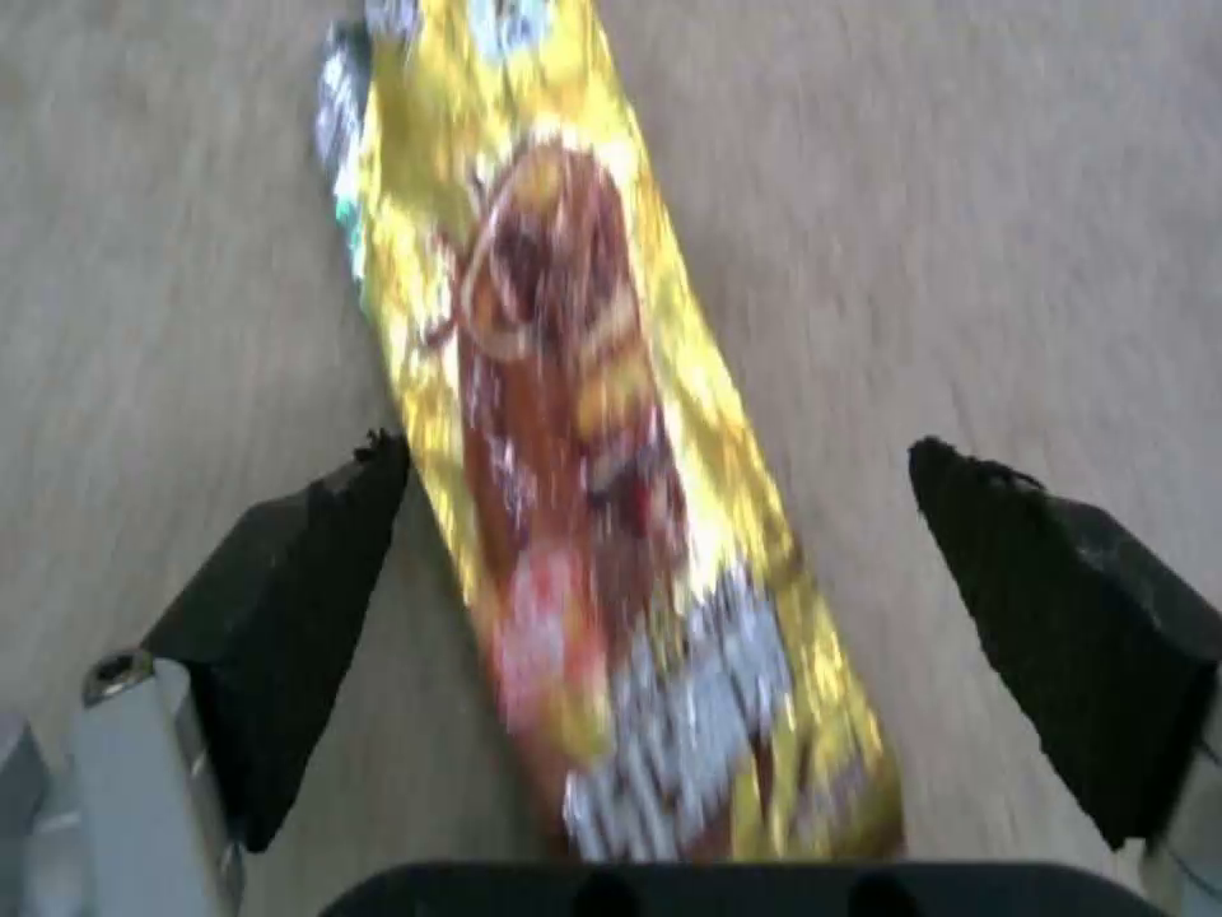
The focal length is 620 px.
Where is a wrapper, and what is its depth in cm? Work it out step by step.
Position in the image: (587, 508)
Edges: (432, 508), (735, 386)
Apparent size = √((735 − 432)² + (508 − 386)²) = 327 px
Physical size ≈ 6.5 cm
Distance from the camera = focal length × physical size / apparent size = 620 × 6.5 / 327 = 12.3 cm
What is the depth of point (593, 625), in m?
0.11
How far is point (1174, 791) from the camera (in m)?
0.07
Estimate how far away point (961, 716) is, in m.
0.14
